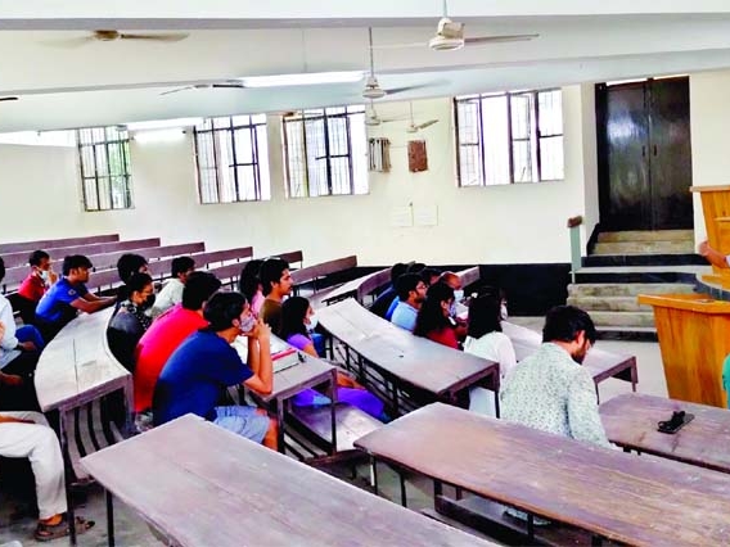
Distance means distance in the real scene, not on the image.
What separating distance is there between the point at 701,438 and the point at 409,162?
869 centimetres

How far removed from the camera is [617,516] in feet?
5.99

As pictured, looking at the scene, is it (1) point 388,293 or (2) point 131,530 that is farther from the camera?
(1) point 388,293

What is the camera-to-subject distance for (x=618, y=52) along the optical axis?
22.2 ft

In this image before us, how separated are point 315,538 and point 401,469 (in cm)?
91

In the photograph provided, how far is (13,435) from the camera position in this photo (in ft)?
11.7

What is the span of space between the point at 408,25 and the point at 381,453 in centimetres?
357

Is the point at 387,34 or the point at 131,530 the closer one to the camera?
the point at 131,530

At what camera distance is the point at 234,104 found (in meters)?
8.92

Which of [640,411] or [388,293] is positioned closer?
[640,411]

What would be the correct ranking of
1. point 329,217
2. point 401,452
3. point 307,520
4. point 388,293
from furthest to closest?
point 329,217 → point 388,293 → point 401,452 → point 307,520

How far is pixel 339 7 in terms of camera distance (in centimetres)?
493

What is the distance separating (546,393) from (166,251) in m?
9.56

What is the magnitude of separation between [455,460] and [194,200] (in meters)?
11.2

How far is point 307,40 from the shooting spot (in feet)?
22.9

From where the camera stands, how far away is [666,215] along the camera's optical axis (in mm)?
10309

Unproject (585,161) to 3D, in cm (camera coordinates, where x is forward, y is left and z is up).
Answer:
(992, -282, 144)

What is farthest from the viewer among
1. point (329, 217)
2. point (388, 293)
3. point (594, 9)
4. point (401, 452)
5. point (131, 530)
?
point (329, 217)

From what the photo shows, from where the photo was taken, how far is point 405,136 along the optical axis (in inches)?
431

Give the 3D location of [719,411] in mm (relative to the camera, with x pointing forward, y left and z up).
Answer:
(2712, -1254, -490)

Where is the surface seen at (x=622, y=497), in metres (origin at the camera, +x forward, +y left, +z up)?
(1.93, -0.64, -0.56)

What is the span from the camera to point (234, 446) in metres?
2.56

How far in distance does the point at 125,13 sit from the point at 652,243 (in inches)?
296
